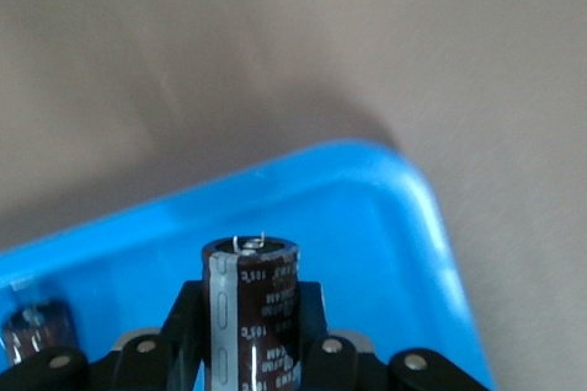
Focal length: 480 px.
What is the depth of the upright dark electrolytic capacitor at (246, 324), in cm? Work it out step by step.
True size: about 2.6 cm
Opposite edges: (209, 325), (298, 324)
Size in the image = sqrt((298 - 209)^2 + (325 - 324)^2) = 89 px
Depth = focal length * true size / size in the image = 480 * 2.6 / 89 = 14.0 cm
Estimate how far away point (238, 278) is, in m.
0.13
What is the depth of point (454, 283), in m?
0.20
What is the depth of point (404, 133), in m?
0.21
